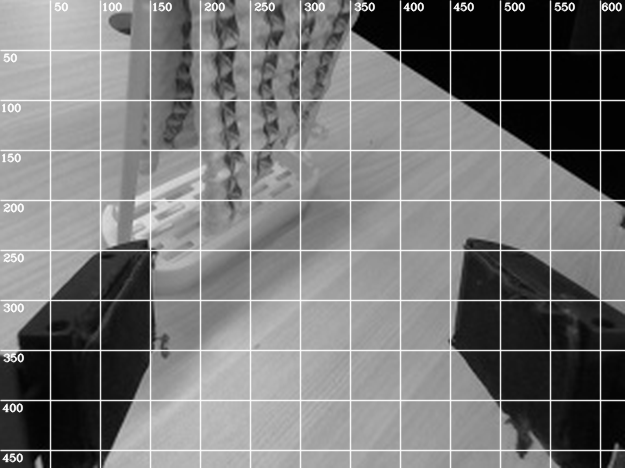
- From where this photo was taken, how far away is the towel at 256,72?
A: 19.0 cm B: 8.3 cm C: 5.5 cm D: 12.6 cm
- A
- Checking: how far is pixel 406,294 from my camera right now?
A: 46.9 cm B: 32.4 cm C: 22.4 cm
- B
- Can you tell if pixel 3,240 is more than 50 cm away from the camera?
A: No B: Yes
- A
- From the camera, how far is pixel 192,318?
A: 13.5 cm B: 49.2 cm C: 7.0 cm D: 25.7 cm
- D
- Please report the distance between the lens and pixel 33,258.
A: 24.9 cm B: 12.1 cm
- A
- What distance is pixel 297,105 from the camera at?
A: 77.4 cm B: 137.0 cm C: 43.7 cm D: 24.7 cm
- D
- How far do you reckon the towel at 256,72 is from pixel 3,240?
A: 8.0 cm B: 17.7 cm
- B
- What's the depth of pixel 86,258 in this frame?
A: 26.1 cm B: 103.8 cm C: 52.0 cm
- A
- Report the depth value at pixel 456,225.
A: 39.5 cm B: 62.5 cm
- A
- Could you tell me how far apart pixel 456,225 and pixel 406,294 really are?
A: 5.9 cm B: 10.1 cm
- B
